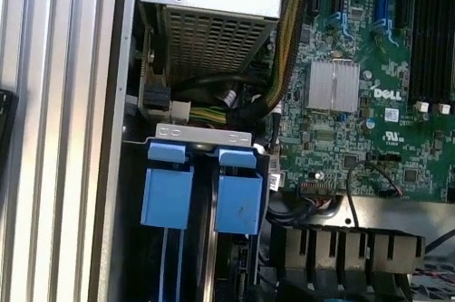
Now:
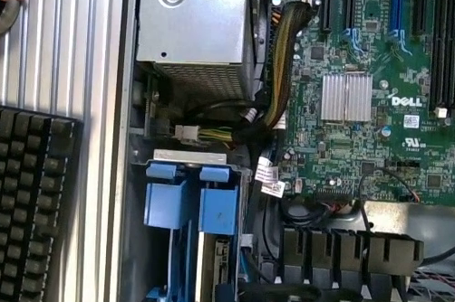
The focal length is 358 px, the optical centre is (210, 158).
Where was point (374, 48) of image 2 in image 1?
[359, 36]
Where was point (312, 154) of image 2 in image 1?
[295, 145]
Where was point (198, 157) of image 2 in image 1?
[215, 136]
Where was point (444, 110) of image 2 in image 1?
[426, 105]
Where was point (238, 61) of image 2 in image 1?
[276, 16]
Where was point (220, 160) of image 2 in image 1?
[244, 140]
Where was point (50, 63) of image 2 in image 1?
out of view
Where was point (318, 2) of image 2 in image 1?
out of view
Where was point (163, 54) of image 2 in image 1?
out of view
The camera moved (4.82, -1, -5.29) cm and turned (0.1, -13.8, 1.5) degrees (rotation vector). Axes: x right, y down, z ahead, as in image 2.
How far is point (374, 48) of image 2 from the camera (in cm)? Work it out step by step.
In image 1: (359, 36)
Lens distortion: small
Corrected for the turn = (359, 36) rotated by (-0.1, 13.8, -1.5) degrees = (470, 13)
Shift in x = 470 - 374 = 96 px
Pixels from centre = 470 - 210 = 260 px
Depth = (focal length * move right - pixels from centre * move ahead) / shift = (358 * 4.82 - 260 * (-5.29)) / 96 = (1725.56 - (-1375.4)) / 96 = 3100.96 / 96 = 32.3 cm
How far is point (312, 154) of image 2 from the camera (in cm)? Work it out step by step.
In image 1: (295, 145)
Lens distortion: small
Corrected for the turn = (295, 145) rotated by (-0.1, 13.8, -1.5) degrees = (393, 141)
Shift in x = 393 - 312 = 81 px
Pixels from centre = 393 - 210 = 183 px
Depth = (focal length * move right - pixels from centre * move ahead) / shift = (358 * 4.82 - 183 * (-5.29)) / 81 = (1725.56 - (-968.07)) / 81 = 2693.63 / 81 = 33.3 cm
